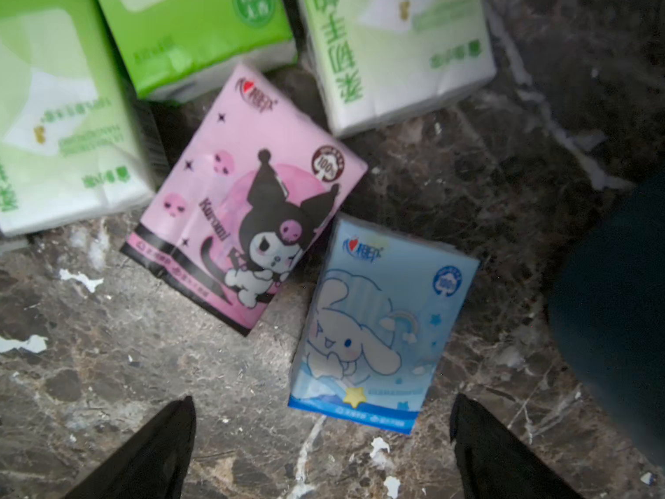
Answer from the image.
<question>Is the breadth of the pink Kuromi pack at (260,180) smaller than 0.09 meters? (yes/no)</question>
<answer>yes</answer>
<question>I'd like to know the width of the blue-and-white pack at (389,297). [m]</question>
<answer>0.048</answer>
